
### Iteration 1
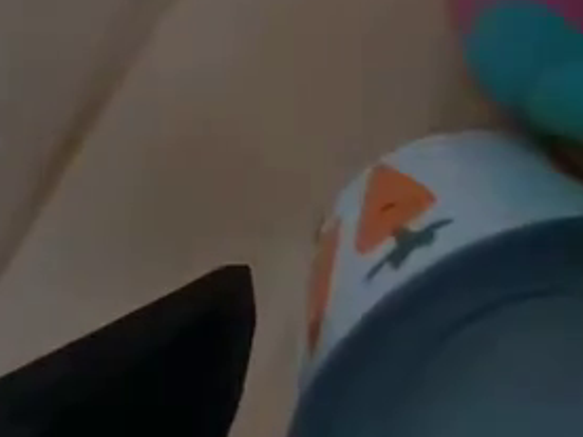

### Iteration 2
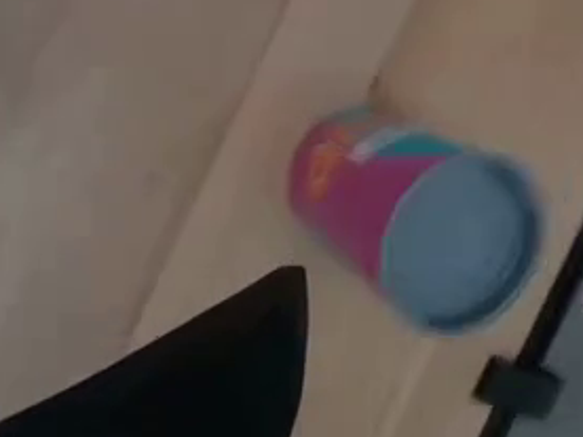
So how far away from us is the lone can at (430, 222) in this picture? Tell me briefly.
Close to 21.2 centimetres.
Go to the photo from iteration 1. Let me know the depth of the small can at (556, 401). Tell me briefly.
Somewhere near 7.4 centimetres.
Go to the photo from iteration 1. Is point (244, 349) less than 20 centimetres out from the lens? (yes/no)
Yes
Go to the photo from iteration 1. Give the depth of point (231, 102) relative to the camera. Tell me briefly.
About 11.7 centimetres.
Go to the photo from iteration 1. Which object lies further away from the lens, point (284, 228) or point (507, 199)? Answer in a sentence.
I think point (284, 228).
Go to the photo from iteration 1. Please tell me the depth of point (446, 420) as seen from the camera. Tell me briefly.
7.6 centimetres from the camera.
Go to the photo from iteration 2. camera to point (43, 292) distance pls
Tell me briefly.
About 26.2 centimetres.
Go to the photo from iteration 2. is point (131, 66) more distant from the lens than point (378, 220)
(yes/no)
Yes
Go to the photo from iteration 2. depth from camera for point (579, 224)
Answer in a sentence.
It's roughly 34.6 centimetres from the lens.
